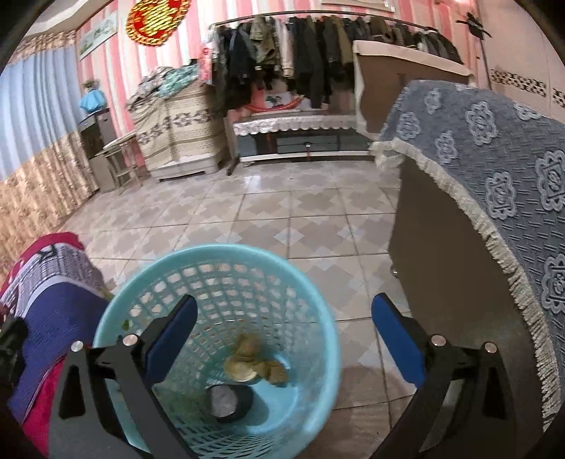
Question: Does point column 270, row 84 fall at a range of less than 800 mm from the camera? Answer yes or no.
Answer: No.

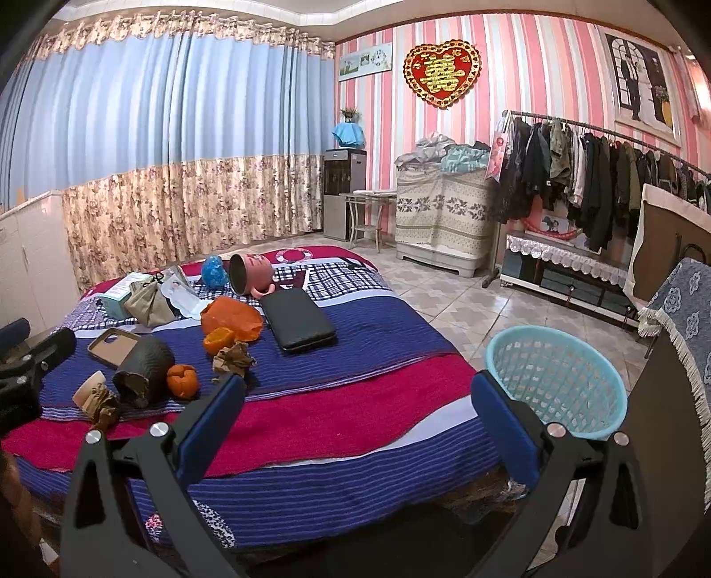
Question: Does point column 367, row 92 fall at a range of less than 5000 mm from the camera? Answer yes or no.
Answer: Yes.

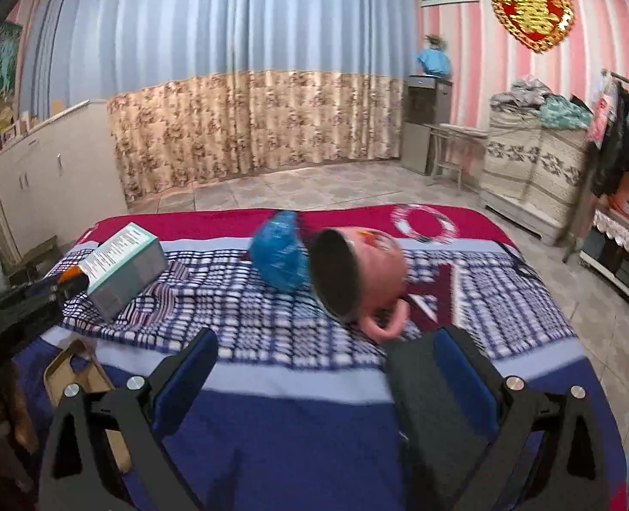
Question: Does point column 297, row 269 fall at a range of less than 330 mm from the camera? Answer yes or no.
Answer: Yes.

